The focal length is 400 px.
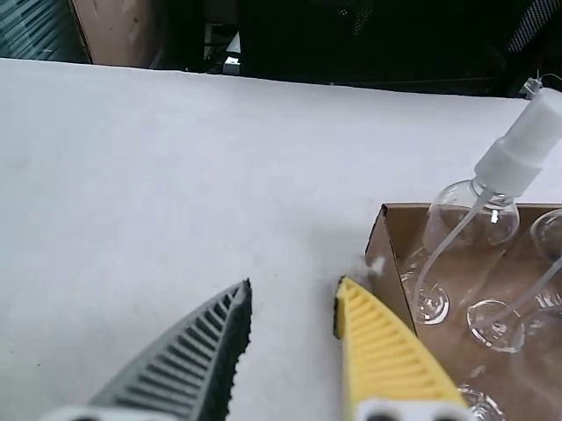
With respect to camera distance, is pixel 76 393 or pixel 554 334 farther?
pixel 554 334

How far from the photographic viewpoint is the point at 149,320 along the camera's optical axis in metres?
0.240

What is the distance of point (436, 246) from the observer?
213 millimetres

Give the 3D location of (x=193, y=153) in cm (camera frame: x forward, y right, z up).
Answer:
(34.8, -7.7, 5.1)

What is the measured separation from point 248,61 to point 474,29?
0.331 meters

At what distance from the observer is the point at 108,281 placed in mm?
256

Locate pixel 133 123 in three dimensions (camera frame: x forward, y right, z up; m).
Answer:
(0.373, -0.138, 0.083)

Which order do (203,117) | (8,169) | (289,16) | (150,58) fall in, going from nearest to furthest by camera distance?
(8,169) → (203,117) → (289,16) → (150,58)

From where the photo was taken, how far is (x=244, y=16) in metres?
0.591

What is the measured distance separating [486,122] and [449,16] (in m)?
0.190

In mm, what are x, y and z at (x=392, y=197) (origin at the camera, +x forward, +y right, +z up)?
(325, 91, 11)

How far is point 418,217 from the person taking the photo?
245mm

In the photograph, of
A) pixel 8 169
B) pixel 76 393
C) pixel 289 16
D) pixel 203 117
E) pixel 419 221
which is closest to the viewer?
pixel 76 393

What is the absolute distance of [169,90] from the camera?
0.415 m

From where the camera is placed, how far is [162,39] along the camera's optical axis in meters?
1.379

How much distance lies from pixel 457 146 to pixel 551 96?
0.225 metres

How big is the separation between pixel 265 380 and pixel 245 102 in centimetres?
27.9

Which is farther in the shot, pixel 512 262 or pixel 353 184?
pixel 353 184

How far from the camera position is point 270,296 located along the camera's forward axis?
0.840 ft

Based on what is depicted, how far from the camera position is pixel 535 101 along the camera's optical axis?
156 mm

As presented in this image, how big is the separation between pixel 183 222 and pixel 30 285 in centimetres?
10.3

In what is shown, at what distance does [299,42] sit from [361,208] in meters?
0.362
